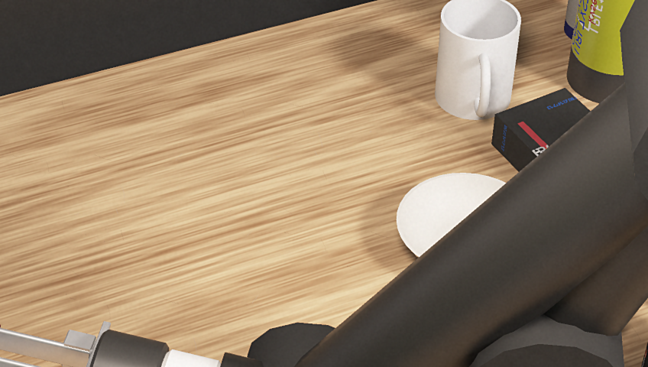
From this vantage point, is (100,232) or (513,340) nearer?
(513,340)

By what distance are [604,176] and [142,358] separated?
0.375 m

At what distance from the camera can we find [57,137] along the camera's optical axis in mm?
1329

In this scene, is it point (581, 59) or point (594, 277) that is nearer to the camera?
point (594, 277)

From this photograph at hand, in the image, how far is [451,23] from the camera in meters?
1.349

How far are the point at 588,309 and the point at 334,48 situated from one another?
2.194 feet

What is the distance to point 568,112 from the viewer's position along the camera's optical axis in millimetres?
1297

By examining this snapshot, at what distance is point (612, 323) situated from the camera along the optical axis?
0.838 m

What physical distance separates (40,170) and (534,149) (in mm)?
481

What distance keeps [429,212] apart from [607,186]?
48.3 cm

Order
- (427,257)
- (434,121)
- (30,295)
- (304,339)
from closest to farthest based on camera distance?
(427,257) → (304,339) → (30,295) → (434,121)

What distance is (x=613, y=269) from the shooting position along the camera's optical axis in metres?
0.802

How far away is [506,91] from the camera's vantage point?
134.3cm

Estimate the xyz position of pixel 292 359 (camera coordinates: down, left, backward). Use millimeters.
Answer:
(128, 23, -960)

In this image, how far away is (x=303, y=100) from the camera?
137.3cm

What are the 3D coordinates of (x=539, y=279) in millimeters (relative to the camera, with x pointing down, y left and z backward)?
(59, -132, -805)

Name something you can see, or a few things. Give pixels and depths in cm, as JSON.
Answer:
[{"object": "mug", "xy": [477, 63], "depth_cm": 130.1}]

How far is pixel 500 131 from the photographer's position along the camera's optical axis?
4.256 feet
